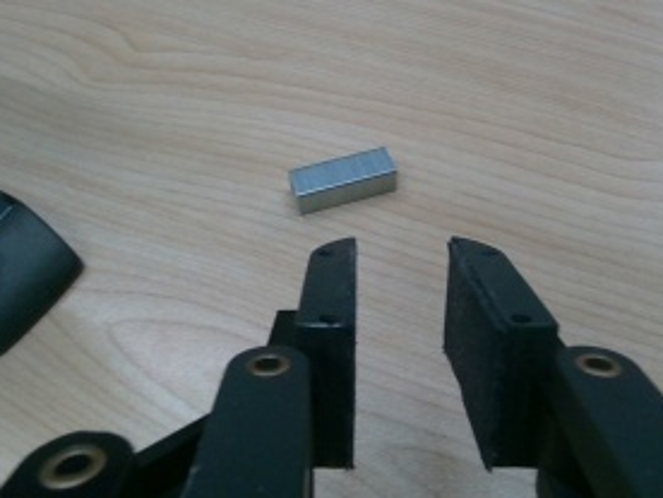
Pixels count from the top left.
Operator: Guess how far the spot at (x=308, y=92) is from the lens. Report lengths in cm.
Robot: 21.5 centimetres
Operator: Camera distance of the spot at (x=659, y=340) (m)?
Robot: 0.141 metres
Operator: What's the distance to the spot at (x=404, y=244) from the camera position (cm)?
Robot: 16.7 centimetres
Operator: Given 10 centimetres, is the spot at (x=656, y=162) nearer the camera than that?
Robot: no
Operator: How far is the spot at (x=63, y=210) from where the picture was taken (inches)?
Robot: 7.4 inches
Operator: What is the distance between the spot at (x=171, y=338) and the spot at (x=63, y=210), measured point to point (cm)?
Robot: 7.0 centimetres
